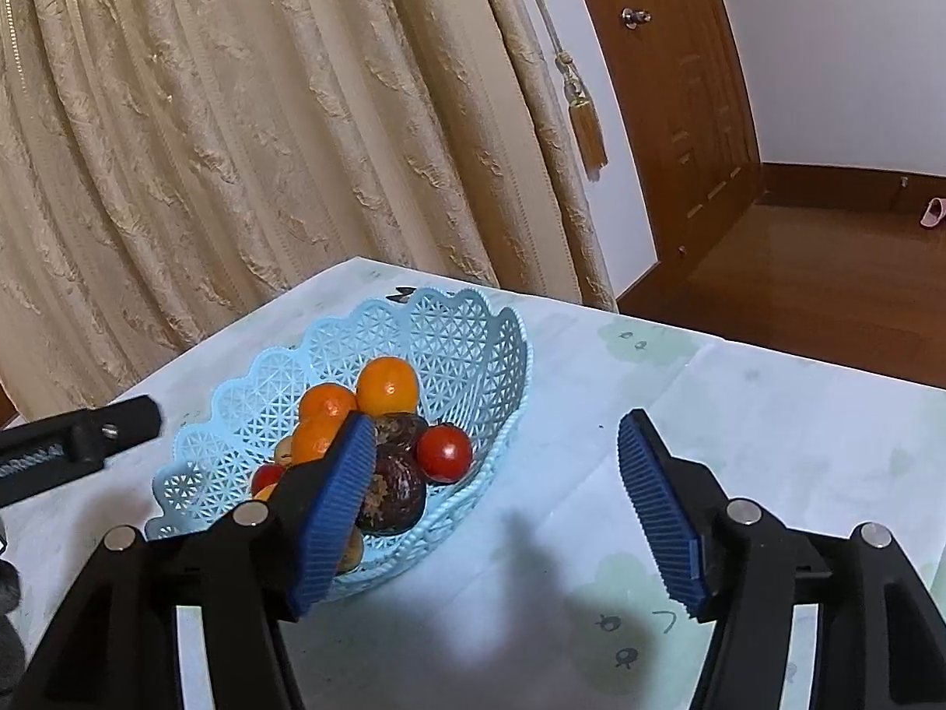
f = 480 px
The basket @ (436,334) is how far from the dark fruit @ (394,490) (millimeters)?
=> Just about 115 mm.
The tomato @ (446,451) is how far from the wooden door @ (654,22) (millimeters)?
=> Just about 1710 mm.
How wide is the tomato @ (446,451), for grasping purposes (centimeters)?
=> That'd be about 2.7 cm.
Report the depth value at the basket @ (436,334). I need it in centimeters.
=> About 29.0 cm from the camera.
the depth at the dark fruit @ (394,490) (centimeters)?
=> Looks like 19.3 cm.
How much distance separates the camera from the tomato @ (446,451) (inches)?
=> Looks like 8.4 in.
